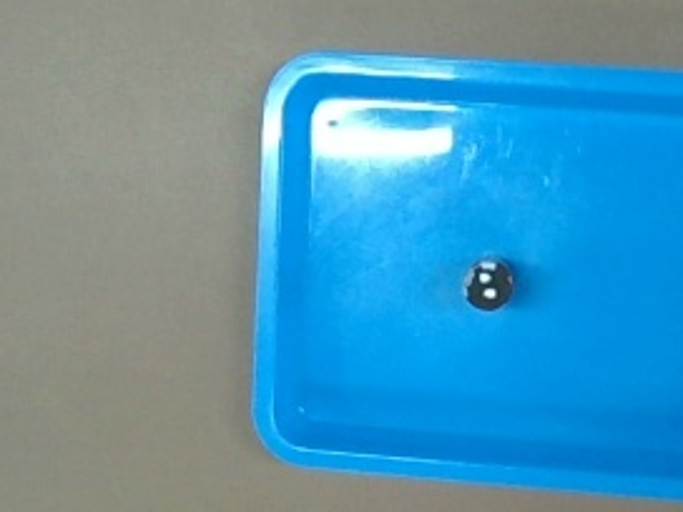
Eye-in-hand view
The spot at column 76, row 146 appears at a camera distance of 68.1 centimeters.
The z-distance from the camera to the spot at column 352, row 415 is 65.5 centimeters.
The Euclidean distance from the spot at column 76, row 146 to the spot at column 488, row 272 measures 29.0 centimeters.
As the crow flies, the spot at column 603, row 41 to the spot at column 576, row 309 is 17.2 centimeters.
